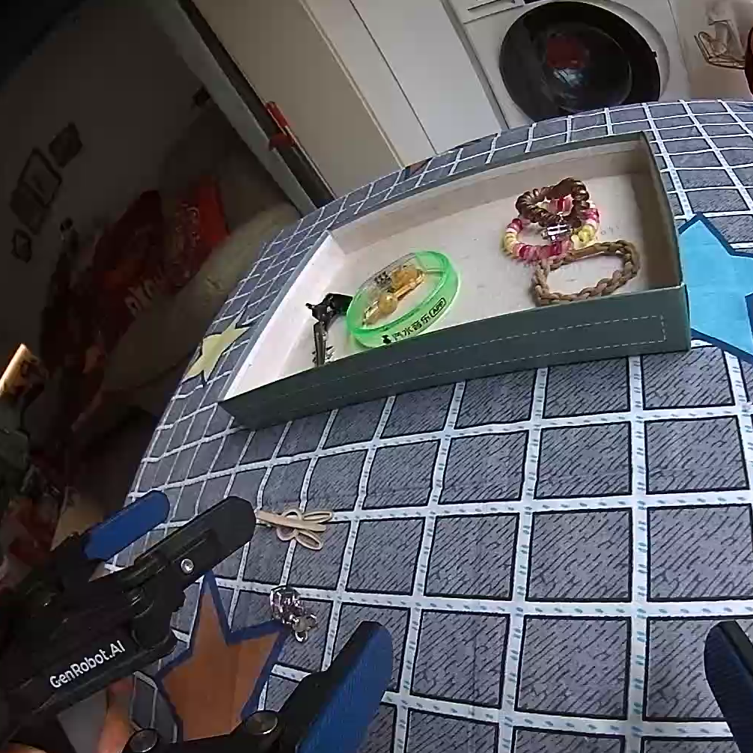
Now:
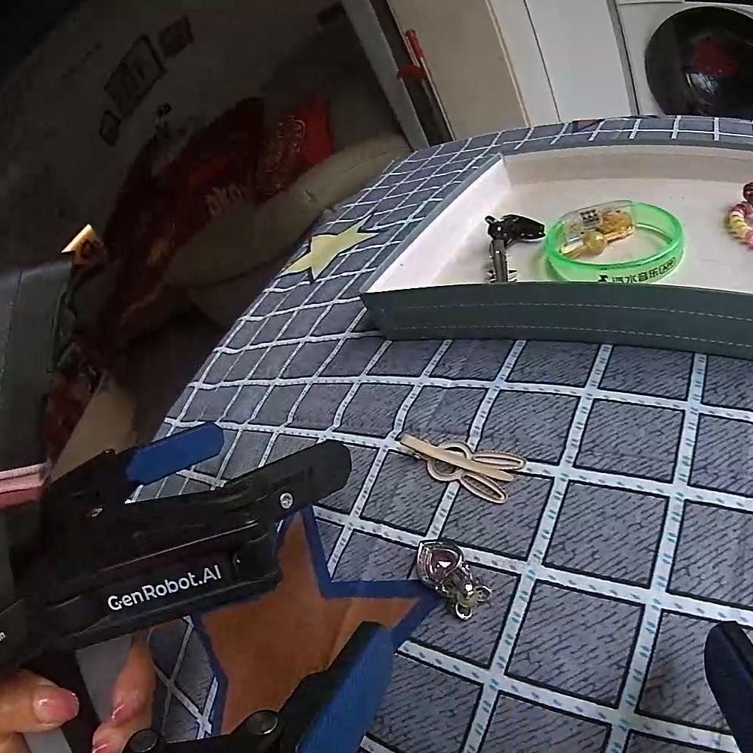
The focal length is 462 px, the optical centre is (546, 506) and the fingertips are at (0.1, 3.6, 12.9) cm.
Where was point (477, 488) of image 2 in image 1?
[305, 541]
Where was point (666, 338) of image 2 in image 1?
[432, 378]
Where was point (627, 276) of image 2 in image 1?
[404, 329]
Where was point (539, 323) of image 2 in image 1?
[344, 392]
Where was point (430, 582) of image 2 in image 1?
[281, 619]
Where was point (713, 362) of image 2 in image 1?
[470, 386]
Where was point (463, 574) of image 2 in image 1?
[297, 608]
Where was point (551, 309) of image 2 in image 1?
[348, 380]
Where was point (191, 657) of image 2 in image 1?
[159, 708]
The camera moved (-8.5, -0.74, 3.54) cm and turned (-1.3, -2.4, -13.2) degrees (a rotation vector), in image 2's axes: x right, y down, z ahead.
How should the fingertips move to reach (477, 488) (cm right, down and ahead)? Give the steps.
Match in image 1: (305, 541)
Lens distortion: too large to triangulate
Estimated depth ~ 17.7 cm
Right of the camera = (x - centre x) * depth / focal length = (477 - 546) * 17.7 / 462 = -2.6 cm
Down from the camera = (y - centre y) * depth / focal length = (488 - 506) * 17.7 / 462 = -0.7 cm
From the fingertips = (right, down, depth) - fingertips = (-2.6, -0.7, 17.7) - (0.1, 3.6, 12.9) = (-2.7, -4.3, 4.8) cm
Between the fingers? no
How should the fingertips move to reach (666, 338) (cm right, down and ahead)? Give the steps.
Match in image 1: (432, 378)
Lens distortion: too large to triangulate
Estimated depth ~ 18.3 cm
Right of the camera ~ 5.1 cm
Down from the camera ~ -7.2 cm
From the fingertips = (right, down, depth) - fingertips = (5.1, -7.2, 18.3) - (0.1, 3.6, 12.9) = (5.0, -10.8, 5.4) cm
Between the fingers? no
